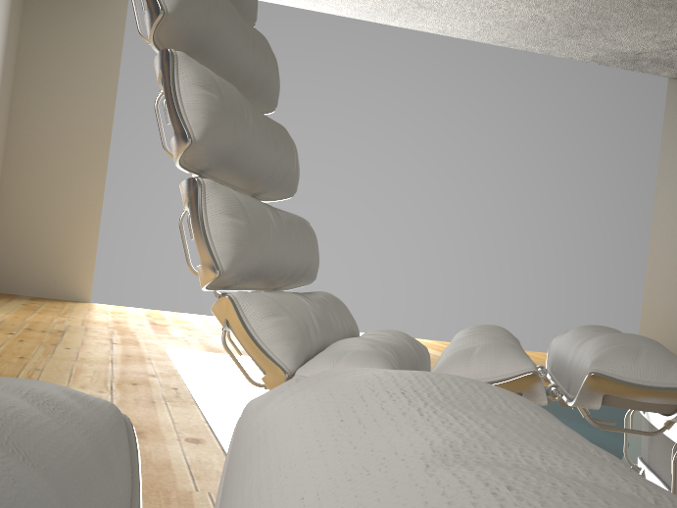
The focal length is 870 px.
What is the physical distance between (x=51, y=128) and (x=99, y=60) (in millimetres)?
621

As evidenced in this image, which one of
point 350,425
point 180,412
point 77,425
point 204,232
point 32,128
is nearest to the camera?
point 350,425

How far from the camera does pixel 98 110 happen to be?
6347mm

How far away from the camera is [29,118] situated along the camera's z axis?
6.22 meters

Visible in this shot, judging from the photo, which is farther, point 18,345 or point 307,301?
point 18,345

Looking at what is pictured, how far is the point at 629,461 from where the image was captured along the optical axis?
135 cm

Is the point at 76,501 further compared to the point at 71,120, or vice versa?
the point at 71,120

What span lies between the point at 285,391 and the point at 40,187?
20.7 feet

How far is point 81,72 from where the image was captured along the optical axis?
20.7 feet

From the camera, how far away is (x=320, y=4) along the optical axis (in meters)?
6.59

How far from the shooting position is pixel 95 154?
20.8 ft

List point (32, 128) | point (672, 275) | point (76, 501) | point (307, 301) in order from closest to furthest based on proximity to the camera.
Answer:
point (76, 501)
point (307, 301)
point (32, 128)
point (672, 275)

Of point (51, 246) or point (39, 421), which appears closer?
point (39, 421)

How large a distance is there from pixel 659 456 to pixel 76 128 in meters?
5.74

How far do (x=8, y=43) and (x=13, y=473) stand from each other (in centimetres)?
604

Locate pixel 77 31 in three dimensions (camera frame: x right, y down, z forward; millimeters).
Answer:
(-1919, -1635, 6304)

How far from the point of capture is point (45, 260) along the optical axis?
6255 millimetres

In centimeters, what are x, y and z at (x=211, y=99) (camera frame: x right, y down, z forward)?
(-15, -19, 104)

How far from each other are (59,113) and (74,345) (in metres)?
3.20

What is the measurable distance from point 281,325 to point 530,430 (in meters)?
0.82

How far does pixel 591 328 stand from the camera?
1295 mm

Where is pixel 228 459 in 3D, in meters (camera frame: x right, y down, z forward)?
(-0.04, 0.08, 0.35)

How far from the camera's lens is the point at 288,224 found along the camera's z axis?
1289 mm
